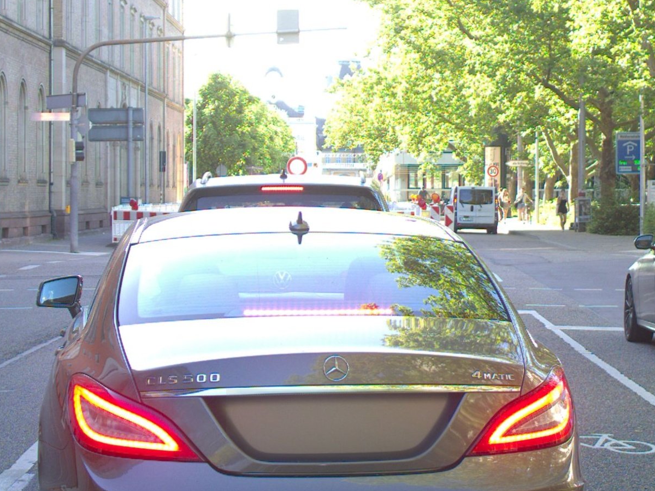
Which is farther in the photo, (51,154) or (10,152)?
(51,154)

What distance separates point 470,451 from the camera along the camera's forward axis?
226 inches

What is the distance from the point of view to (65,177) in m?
56.3

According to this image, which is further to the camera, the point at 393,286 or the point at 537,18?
the point at 537,18

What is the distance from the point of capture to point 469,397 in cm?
580

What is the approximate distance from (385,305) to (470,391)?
1.04 m

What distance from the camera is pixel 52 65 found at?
54210 millimetres

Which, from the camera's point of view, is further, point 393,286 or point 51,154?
point 51,154

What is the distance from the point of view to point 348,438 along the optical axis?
5721 millimetres

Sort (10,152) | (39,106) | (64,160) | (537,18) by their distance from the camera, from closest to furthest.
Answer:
(10,152), (39,106), (64,160), (537,18)

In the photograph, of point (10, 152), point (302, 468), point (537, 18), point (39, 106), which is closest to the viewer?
point (302, 468)

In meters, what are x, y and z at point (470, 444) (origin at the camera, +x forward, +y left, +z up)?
(5.76, -0.44, -0.61)

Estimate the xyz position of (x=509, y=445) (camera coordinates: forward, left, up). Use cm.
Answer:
(583, -57, -62)

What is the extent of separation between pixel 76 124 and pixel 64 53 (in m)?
2.22

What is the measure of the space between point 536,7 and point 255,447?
198 ft

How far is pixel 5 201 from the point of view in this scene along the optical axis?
47.4 m

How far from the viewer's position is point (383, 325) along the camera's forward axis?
6.13 m

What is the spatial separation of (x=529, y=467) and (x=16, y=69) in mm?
44115

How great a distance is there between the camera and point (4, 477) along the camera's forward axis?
10.1m

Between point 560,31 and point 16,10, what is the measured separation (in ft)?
73.9

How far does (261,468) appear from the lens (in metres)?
5.71

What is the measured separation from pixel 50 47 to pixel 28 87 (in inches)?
155

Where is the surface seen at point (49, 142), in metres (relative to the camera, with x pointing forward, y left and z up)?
(53.77, 7.95, 2.93)
